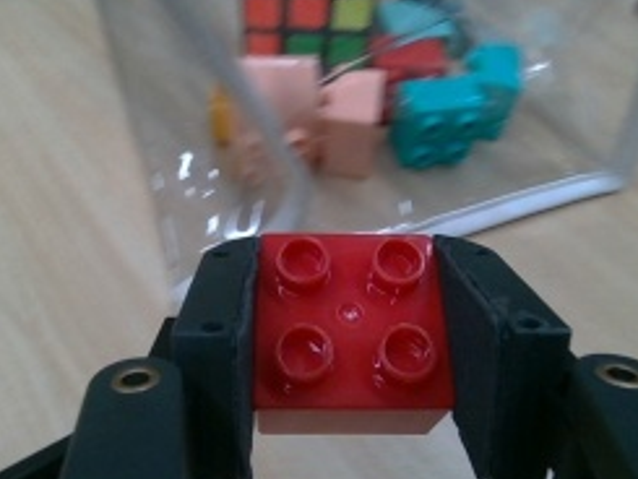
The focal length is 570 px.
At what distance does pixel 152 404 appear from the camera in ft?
0.206

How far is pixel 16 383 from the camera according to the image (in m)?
0.175

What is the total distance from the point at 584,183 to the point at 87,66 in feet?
0.772

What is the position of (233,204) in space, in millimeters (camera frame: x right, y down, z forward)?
(-35, -14, 228)

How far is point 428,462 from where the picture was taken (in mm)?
175

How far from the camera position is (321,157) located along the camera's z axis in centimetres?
23.2

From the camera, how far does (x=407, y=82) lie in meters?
0.235

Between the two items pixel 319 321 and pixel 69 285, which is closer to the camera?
pixel 319 321

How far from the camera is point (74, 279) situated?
0.654 ft

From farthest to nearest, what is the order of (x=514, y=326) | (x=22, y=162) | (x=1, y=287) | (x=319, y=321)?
1. (x=22, y=162)
2. (x=1, y=287)
3. (x=319, y=321)
4. (x=514, y=326)

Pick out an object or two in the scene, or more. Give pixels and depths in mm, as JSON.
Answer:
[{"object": "red four-stud brick", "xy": [347, 326], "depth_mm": 94}]

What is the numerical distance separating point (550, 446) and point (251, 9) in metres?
0.201

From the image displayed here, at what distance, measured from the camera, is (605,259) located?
0.770ft

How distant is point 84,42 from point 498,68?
197 millimetres

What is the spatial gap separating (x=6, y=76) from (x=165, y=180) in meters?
0.099

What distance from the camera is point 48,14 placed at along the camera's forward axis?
0.286 meters

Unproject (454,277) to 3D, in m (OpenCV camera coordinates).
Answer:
(0.021, 0.006, 0.091)

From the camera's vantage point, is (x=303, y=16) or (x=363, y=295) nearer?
(x=363, y=295)
